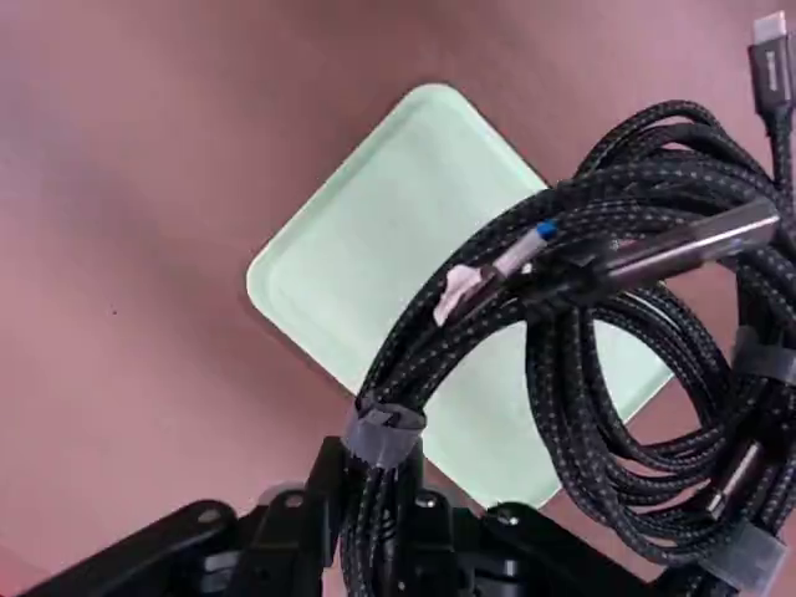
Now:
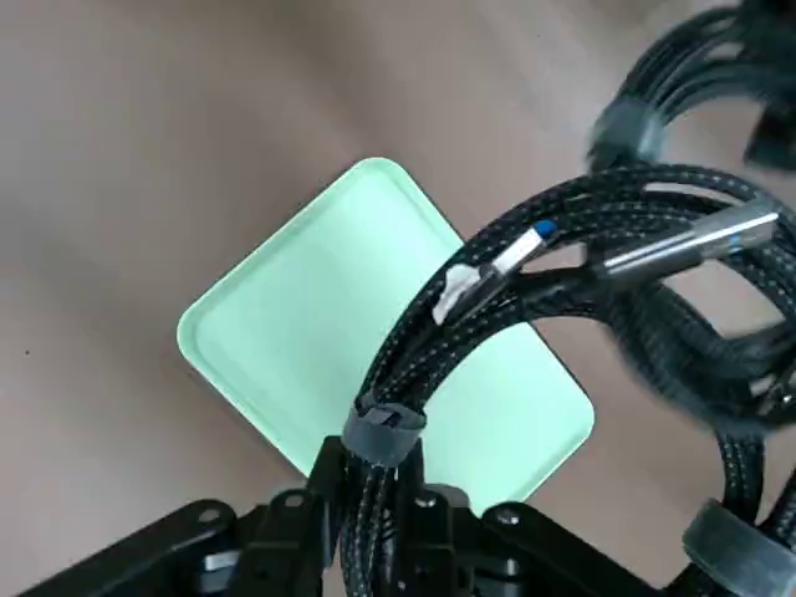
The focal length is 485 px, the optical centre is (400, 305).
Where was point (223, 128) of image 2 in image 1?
[274, 70]
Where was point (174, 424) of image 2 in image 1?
[251, 373]
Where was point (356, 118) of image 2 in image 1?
[409, 45]
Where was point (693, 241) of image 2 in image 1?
moved
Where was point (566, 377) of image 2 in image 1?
hidden
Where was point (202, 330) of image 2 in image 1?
[270, 279]
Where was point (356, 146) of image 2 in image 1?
[411, 75]
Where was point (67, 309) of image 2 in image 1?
[143, 265]
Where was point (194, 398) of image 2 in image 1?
[268, 347]
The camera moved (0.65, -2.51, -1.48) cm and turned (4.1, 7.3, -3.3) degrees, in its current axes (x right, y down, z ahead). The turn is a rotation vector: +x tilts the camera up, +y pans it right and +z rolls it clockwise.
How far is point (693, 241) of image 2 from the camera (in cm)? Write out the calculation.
In image 1: it moved, so can't triangulate
Estimated depth ≈ 11.6 cm
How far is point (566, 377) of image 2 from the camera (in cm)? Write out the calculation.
In image 1: hidden, so can't triangulate
Estimated depth ≈ 52.1 cm
